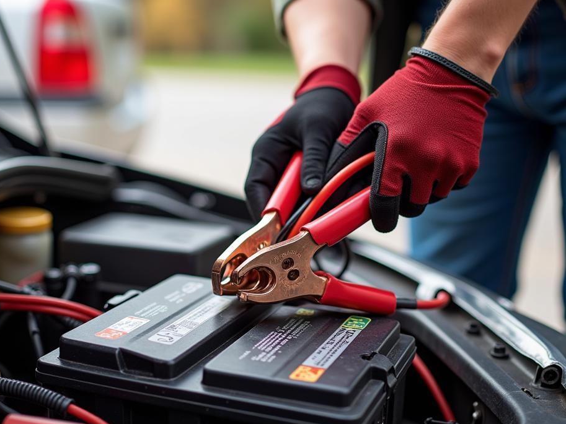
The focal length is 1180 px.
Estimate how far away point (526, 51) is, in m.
1.139
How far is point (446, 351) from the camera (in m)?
0.923
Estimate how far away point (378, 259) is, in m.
1.121
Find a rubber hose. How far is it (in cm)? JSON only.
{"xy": [26, 393], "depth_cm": 76.1}
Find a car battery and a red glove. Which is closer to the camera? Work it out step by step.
Car battery: at (245, 389), depth ≈ 73.9 cm
Red glove: at (416, 135), depth ≈ 86.1 cm
Compare the depths: 73.9 < 86.1
Closer: car battery
